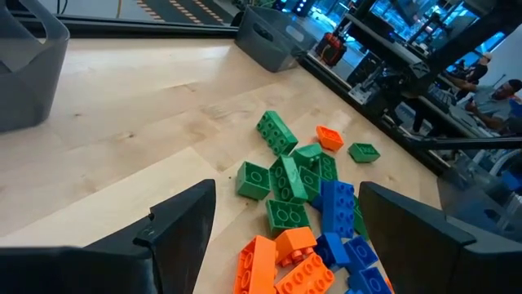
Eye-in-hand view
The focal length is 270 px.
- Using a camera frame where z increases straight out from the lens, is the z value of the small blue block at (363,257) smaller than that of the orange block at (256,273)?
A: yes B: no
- B
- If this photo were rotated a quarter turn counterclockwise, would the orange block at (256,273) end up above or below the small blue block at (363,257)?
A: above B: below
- B
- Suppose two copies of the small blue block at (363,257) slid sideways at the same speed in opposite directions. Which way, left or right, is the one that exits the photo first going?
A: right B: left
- A
